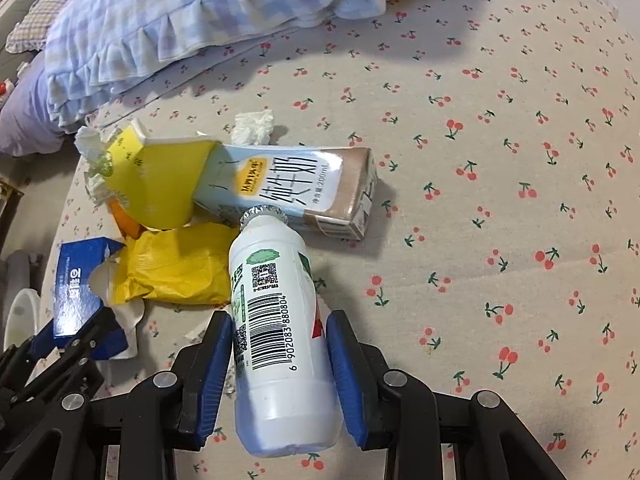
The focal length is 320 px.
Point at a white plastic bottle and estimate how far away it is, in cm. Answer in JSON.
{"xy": [278, 336], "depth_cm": 10.5}
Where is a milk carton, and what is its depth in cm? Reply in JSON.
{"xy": [294, 191], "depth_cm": 18.6}
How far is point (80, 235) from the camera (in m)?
0.333
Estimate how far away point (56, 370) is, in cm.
14.6
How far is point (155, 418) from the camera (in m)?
0.061
